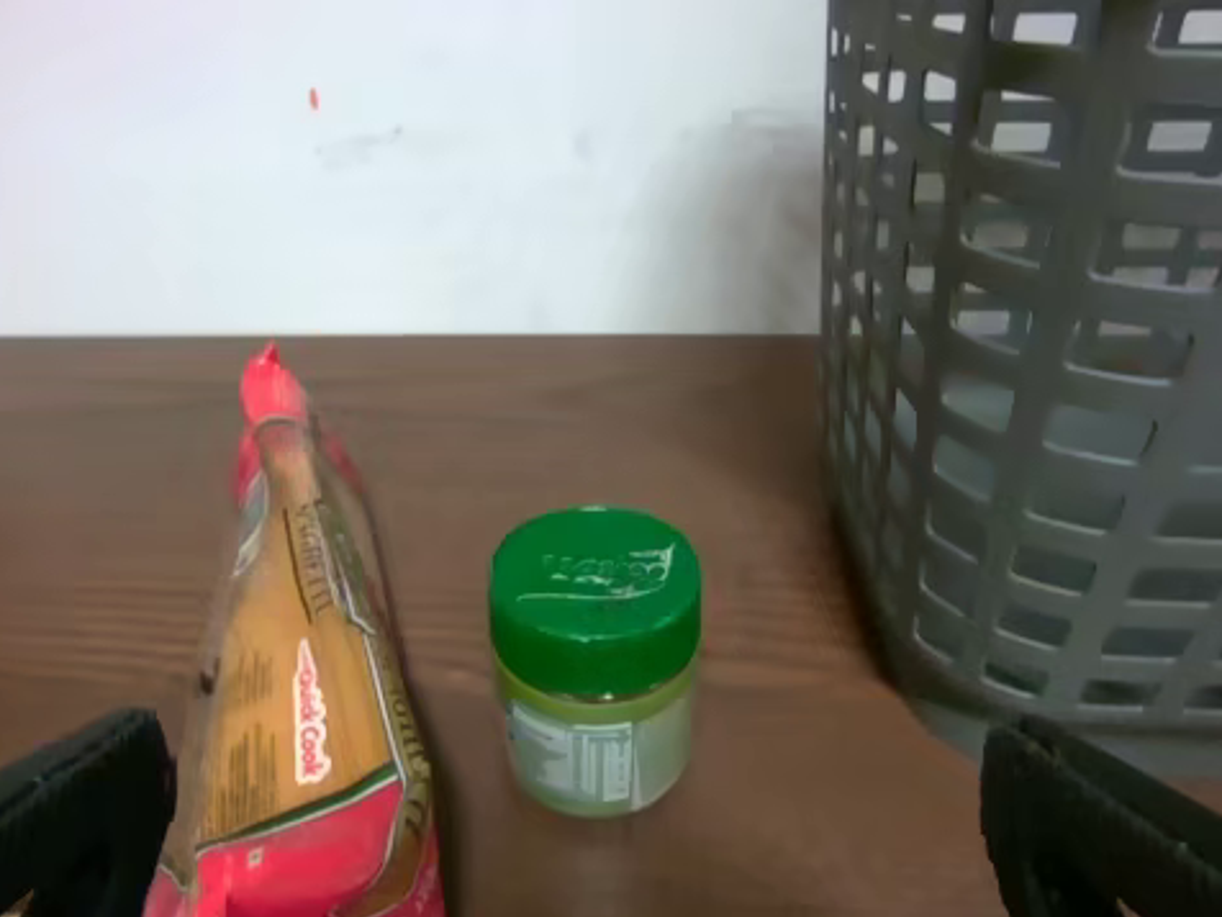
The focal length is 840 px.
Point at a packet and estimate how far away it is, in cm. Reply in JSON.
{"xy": [301, 836], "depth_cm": 22.6}
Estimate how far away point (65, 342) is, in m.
0.63
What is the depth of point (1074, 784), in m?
0.08
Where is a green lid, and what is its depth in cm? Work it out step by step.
Pixel: (594, 581)
Edges: (491, 602), (699, 602)
Span in the image = 699 - 491 = 208 px
Physical span ~ 6.1 cm
Depth = focal length * physical span / span in the image = 840 * 6.1 / 208 = 24.6 cm
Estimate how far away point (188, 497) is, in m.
0.45
